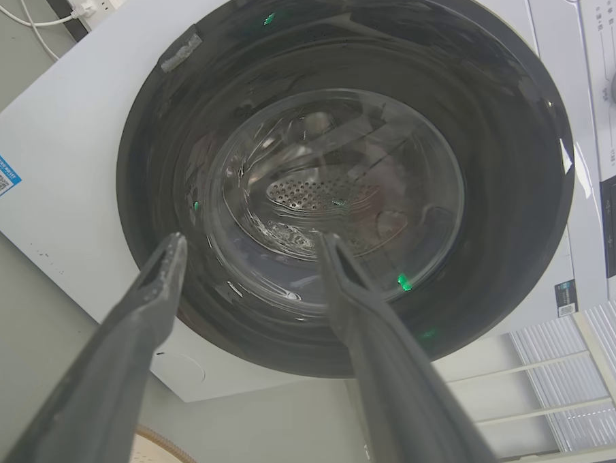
more distant of the point at (225, 26) / the point at (422, 249)	the point at (422, 249)
estimated depth of the point at (560, 74)	13.8 in
distant one of the point at (306, 335), the point at (198, 165)	the point at (306, 335)
estimated depth of the point at (249, 84)	13.1 in
